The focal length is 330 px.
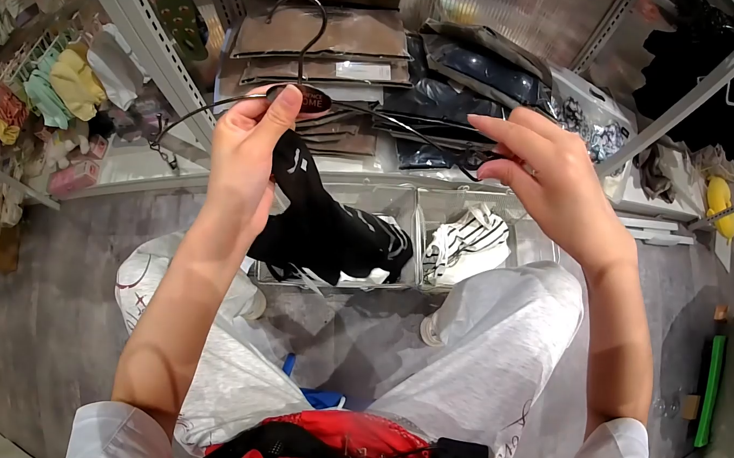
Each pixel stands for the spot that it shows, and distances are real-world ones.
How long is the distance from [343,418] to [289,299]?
0.474 metres

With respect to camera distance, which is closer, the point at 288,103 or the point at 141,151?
the point at 288,103

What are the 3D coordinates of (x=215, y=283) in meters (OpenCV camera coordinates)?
(-0.117, 0.041, 0.237)

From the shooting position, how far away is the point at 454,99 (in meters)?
0.609

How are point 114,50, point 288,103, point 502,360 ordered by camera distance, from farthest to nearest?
point 114,50, point 502,360, point 288,103

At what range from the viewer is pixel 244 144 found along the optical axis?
20.5 centimetres

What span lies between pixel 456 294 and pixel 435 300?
0.257 meters

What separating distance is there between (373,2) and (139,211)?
0.867 metres

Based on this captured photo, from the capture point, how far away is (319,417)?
38.1 centimetres

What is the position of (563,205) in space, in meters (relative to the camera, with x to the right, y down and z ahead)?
(0.122, -0.016, 0.182)

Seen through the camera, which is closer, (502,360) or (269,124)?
(269,124)

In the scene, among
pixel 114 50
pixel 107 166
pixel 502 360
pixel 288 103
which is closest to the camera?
pixel 288 103

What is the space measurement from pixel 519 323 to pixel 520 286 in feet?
0.192

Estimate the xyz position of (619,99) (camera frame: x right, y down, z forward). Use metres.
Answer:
(0.795, -0.423, 0.770)

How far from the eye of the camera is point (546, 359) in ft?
1.136

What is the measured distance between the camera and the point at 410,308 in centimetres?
82.5

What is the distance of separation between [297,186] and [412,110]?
1.376ft

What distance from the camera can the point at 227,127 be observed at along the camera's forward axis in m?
0.218

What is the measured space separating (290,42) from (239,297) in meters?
0.474

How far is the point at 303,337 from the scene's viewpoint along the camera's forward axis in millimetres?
796

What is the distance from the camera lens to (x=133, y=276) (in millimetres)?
348

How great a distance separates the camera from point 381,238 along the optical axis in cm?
37.8

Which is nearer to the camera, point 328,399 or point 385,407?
point 385,407
